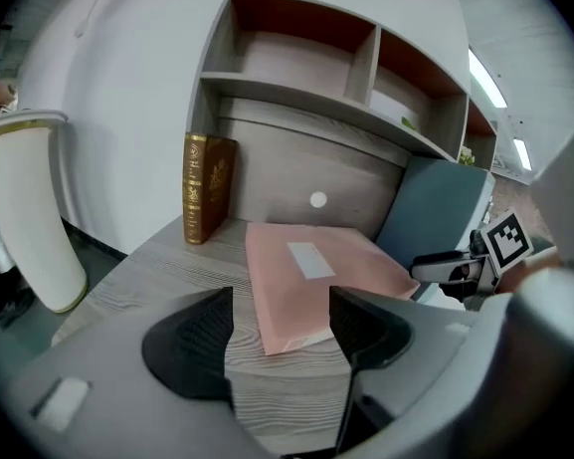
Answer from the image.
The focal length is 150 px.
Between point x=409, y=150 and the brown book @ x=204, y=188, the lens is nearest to the brown book @ x=204, y=188.
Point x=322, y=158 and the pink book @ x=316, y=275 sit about 29.7 centimetres from each other.
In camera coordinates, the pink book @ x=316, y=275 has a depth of 22.6 centimetres.
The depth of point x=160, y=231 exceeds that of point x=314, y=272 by 5.7 centimetres.
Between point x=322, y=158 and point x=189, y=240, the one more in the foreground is point x=189, y=240.
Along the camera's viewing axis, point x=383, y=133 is 28.7 centimetres out.
